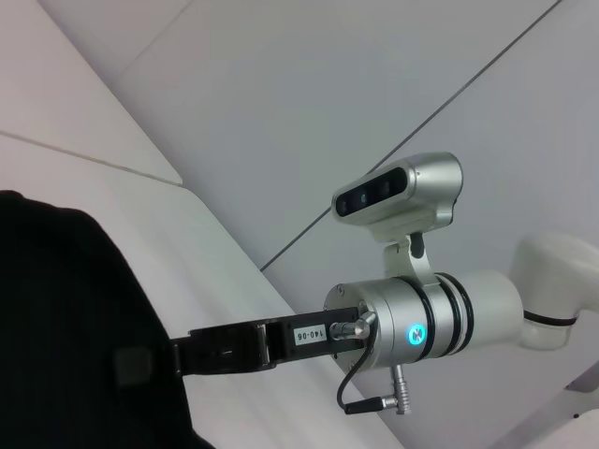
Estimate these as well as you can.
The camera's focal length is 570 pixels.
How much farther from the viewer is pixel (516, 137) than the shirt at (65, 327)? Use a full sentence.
Along the optical axis, pixel (516, 137) is offset behind the shirt at (65, 327) by 405 millimeters.
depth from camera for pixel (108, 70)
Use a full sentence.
In this image, the depth of pixel (108, 70) is roughly 877 millimeters.
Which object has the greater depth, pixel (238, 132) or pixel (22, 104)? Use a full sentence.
Between pixel (238, 132) and pixel (22, 104), the greater distance from the camera belongs to pixel (238, 132).
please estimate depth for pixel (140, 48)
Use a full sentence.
The estimated depth of pixel (140, 48) from the camera is 863 millimeters.
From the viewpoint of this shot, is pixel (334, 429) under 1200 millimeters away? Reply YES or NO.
YES
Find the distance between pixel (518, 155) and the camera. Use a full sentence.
From where the picture was taken, pixel (518, 155) is about 738 millimeters away.
